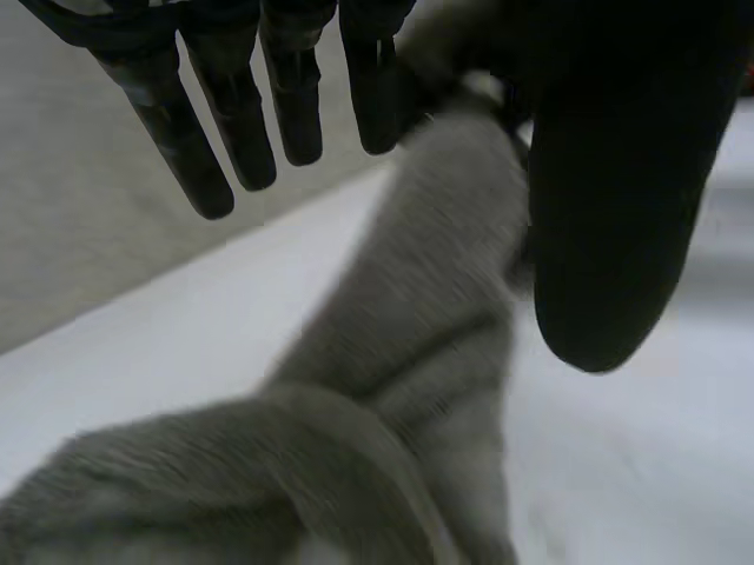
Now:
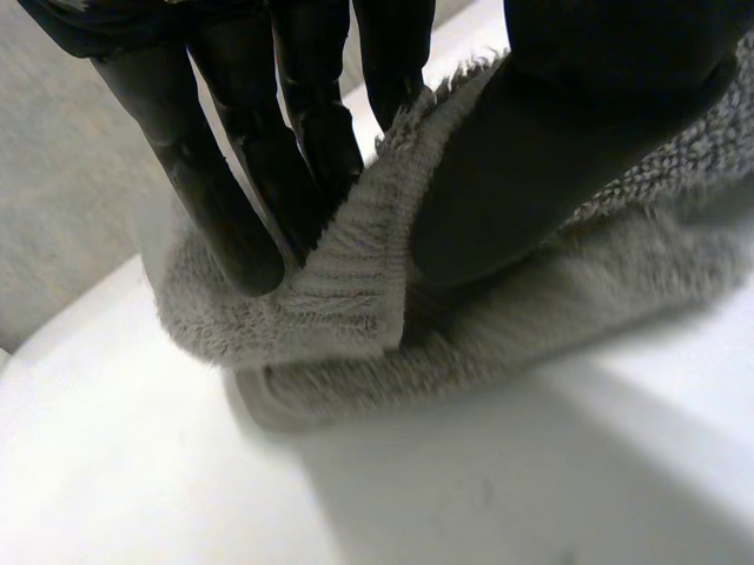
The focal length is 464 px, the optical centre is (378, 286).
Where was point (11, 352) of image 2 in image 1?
out of view
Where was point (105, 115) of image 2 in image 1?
out of view
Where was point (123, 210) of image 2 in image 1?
out of view
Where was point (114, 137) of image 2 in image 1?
out of view
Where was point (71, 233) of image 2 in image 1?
out of view
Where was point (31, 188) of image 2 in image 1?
out of view
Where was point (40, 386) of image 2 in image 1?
out of view
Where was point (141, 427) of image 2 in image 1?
out of view
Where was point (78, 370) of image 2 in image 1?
out of view
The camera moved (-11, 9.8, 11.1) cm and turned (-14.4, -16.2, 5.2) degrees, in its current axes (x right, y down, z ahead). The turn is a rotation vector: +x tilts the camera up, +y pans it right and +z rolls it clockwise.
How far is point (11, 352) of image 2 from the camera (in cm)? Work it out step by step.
Same point in image 1: out of view, so can't triangulate
Depth ≈ 55.6 cm
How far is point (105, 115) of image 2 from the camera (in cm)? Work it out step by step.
Same point in image 1: out of view, so can't triangulate
Depth ≈ 52.7 cm
